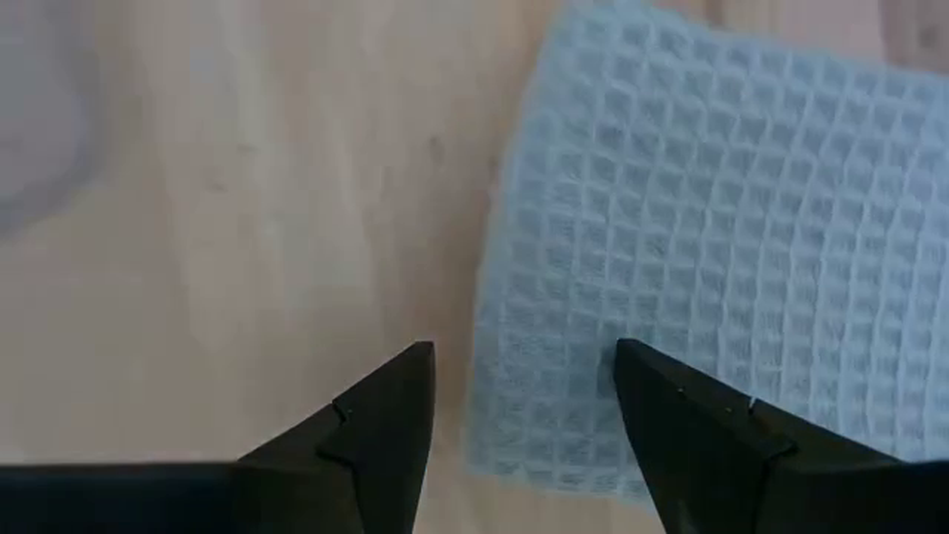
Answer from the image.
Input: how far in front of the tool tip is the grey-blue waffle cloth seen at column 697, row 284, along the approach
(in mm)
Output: 7 mm
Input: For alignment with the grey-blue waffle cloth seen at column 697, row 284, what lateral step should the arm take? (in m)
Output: right 0.041 m
